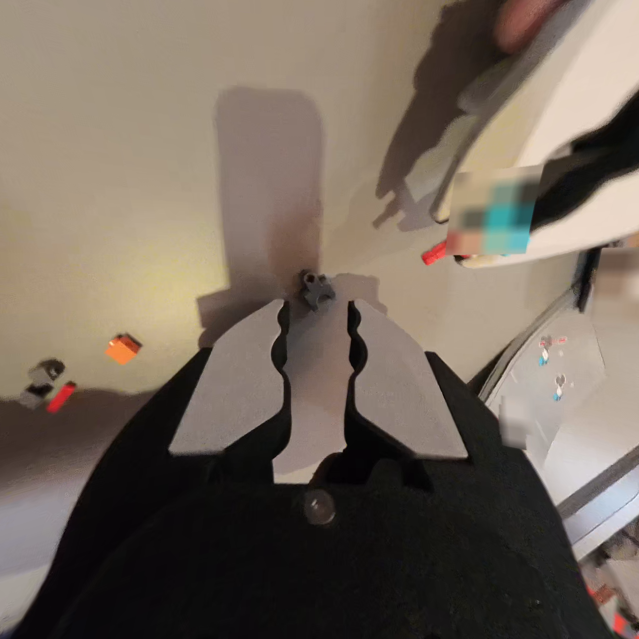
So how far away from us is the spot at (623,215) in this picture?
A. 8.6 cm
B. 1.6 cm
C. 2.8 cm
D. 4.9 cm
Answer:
A
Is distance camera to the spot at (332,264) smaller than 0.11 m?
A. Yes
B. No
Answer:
B
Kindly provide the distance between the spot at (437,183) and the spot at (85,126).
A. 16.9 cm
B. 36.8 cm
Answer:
A
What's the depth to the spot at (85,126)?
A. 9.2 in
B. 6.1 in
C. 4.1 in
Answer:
C
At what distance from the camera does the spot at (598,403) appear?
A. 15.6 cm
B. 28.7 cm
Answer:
B
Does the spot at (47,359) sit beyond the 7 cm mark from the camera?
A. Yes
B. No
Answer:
A
